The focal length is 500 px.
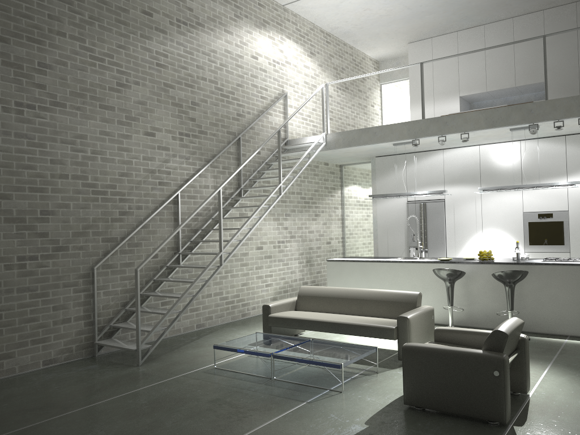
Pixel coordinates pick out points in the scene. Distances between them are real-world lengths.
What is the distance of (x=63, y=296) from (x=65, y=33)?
3.22 m

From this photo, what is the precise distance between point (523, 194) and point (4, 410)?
8.21 meters

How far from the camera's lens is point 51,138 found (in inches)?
236

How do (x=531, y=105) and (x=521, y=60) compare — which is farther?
(x=521, y=60)

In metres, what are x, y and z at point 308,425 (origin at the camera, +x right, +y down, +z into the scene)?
(0.14, 1.63, 3.95)

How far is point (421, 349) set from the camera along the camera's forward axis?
4164mm

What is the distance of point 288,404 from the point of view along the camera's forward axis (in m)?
4.43

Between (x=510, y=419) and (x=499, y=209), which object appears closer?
(x=510, y=419)

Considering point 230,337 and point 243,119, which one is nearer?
point 230,337

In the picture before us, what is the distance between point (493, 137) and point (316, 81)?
410 cm

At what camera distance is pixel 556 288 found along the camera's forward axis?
268 inches

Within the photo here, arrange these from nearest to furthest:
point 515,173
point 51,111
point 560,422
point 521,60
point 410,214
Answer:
1. point 560,422
2. point 51,111
3. point 515,173
4. point 410,214
5. point 521,60

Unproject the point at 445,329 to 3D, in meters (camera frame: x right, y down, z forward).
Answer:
(1.50, 1.08, 4.86)

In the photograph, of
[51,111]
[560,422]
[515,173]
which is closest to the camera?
[560,422]

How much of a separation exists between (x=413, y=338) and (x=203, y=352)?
8.64 feet

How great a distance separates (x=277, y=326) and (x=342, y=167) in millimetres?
5874

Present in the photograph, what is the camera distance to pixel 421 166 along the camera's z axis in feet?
32.4

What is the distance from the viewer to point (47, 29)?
19.7ft

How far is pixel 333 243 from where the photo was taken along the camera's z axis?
37.1ft

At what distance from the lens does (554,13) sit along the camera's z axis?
10439 mm

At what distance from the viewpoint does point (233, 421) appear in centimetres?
406

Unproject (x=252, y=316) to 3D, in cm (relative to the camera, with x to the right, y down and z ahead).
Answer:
(-66, 176, 889)

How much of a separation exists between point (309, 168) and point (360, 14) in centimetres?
340
